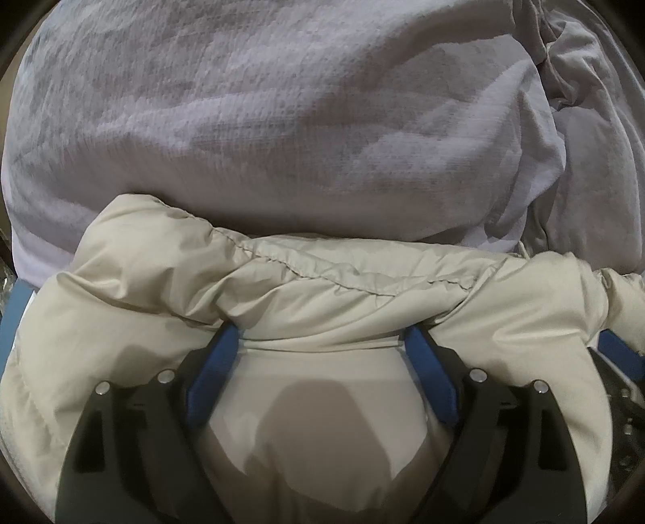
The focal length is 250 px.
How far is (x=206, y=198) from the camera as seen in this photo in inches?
3.92

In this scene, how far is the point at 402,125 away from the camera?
0.298ft

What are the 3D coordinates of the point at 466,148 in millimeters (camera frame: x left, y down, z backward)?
(-73, -57, -99)

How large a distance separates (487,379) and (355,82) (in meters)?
0.12

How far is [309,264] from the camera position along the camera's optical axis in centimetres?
10.6

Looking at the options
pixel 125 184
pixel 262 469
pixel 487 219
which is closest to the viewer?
pixel 262 469

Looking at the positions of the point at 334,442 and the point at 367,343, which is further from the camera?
the point at 367,343

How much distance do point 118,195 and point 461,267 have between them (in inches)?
7.00

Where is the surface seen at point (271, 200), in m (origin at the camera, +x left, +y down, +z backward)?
(0.022, -0.027, -0.104)

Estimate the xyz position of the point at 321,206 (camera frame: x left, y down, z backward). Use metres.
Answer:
(0.000, -0.025, -0.109)

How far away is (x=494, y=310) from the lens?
0.317 feet

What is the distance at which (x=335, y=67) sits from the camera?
70 mm

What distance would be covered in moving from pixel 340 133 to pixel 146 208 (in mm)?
90

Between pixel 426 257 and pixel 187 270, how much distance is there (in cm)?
11.0

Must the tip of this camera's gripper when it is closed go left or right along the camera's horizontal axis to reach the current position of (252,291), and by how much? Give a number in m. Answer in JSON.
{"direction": "left", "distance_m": 0.029}

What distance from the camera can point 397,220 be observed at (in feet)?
0.40

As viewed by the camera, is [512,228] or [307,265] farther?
[512,228]

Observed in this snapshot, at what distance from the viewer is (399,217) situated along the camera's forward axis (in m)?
0.12

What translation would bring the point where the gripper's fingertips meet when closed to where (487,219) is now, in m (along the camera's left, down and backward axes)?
(-0.122, -0.067, -0.019)

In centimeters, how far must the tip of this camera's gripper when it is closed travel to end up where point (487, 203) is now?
13.4

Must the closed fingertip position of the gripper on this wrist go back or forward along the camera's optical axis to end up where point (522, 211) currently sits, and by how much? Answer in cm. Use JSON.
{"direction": "forward", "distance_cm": 2.1}

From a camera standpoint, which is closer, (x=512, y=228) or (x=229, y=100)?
(x=229, y=100)

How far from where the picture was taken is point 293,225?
11.8cm

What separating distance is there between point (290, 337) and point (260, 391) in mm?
28

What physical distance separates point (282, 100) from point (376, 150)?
4.4 centimetres

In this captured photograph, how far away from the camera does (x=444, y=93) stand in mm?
86

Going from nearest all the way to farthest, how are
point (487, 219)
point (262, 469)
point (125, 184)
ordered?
point (262, 469) → point (125, 184) → point (487, 219)
